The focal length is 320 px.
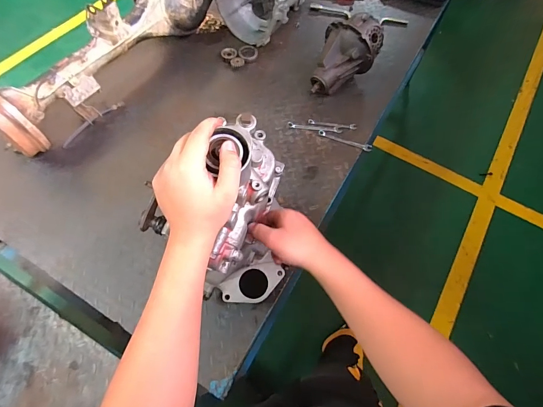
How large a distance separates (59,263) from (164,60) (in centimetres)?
81.6

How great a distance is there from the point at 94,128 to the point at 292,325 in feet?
3.584

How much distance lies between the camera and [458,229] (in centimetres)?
175.5

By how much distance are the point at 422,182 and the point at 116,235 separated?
1632 mm

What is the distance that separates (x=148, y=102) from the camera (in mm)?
1114

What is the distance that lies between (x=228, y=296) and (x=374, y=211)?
139.3 cm

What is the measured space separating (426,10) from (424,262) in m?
1.232

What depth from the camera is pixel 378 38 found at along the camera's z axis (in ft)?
3.420

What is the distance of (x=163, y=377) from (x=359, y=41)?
1.051 metres

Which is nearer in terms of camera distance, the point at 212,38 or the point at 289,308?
the point at 212,38

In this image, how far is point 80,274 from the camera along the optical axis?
0.829m

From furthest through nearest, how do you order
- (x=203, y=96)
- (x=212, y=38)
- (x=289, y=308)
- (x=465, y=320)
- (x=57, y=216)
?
(x=465, y=320), (x=289, y=308), (x=212, y=38), (x=203, y=96), (x=57, y=216)

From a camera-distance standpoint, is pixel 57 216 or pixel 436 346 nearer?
pixel 436 346

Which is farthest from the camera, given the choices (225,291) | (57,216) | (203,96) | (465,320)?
(465,320)

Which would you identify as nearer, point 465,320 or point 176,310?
point 176,310

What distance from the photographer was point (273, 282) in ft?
2.359

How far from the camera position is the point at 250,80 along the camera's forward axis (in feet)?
3.829

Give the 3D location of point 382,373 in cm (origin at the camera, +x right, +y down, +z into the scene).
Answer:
(13.3, 20.4, 37.8)

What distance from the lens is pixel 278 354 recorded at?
53.85 inches

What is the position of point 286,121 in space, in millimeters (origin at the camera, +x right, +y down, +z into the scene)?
(52, -275, 1054)

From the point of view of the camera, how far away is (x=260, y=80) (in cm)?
116.4

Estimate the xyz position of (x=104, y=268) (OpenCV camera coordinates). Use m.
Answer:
(-0.448, 0.174, 0.858)

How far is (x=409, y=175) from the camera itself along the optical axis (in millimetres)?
1845
